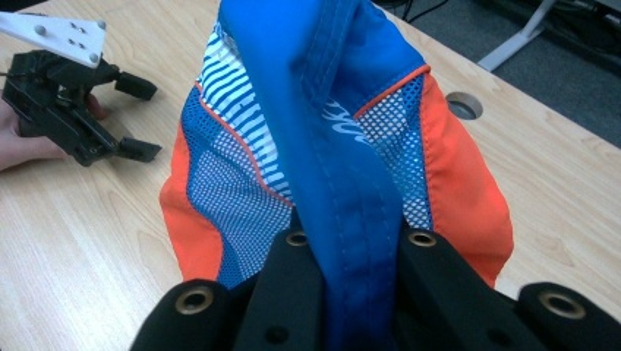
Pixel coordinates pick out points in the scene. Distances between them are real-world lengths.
From point (498, 142) to point (120, 69) it is 490 mm.
As the crow flies, point (75, 331) to point (437, 158) is 311 mm.
In terms of distance to the camera, between point (120, 69) and point (437, 158) the larger belongs to point (120, 69).
In this image, the depth of point (337, 329) is roughly 68 mm.
Between point (75, 331) and point (595, 84), the lens is nearest to point (75, 331).
The depth of point (498, 142) is 386 mm.
The z-distance from the camera to point (394, 142) is 101 mm.
Point (595, 84) lies at a distance from point (337, 329) of about 1841 mm.
